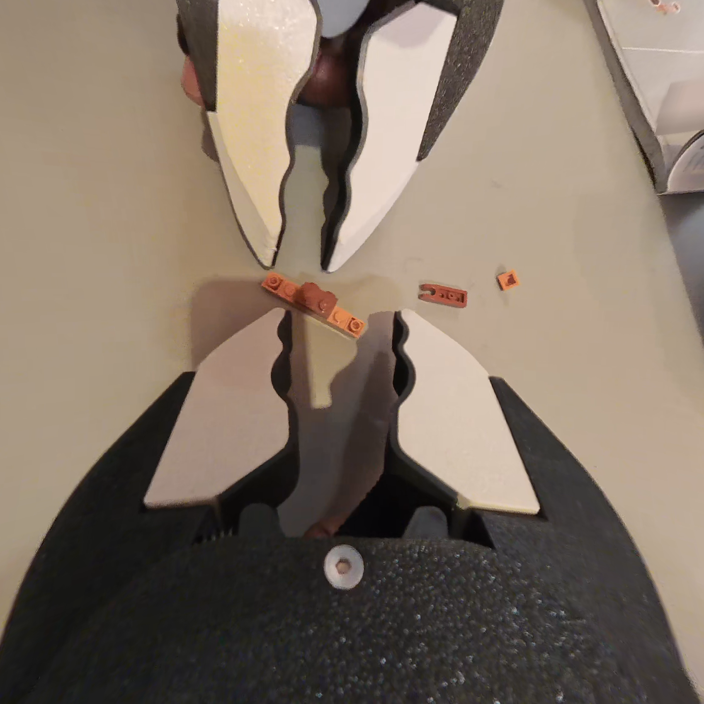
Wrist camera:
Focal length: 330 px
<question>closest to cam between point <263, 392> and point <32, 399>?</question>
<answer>point <263, 392></answer>
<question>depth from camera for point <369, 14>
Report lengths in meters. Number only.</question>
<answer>0.112</answer>
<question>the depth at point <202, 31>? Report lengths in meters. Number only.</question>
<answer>0.085</answer>
